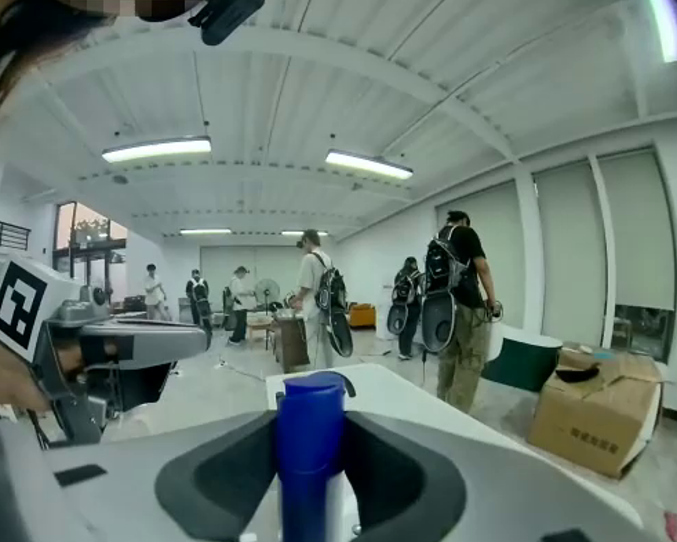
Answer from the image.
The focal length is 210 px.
The distance between the camera and pixel column 332, row 175 comes out to 3.5 m.
From pixel column 407, row 222 to pixel column 345, row 338 it is 3.5 m.
The actual distance between pixel column 332, row 175 and pixel column 186, row 153 is close to 2.2 m.
Along the camera's viewing axis, pixel column 335, row 280 is 2.0 m out.
Looking at pixel column 277, row 189 and pixel column 345, row 338, the camera sits closer to pixel column 345, row 338.
Looking through the camera, pixel column 186, row 153 is about 2.3 m away.
